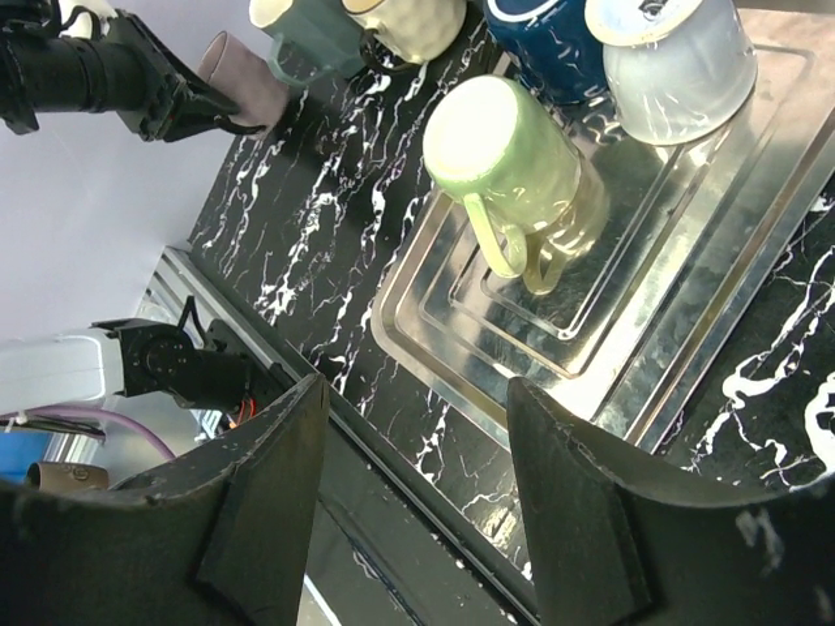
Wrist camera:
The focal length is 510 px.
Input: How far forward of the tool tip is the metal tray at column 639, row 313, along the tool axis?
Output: about 133 millimetres
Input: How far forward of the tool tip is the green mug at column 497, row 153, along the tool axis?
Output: about 195 millimetres
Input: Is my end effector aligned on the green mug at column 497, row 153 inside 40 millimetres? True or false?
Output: false
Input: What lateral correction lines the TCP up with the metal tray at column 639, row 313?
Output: 143 millimetres to the right
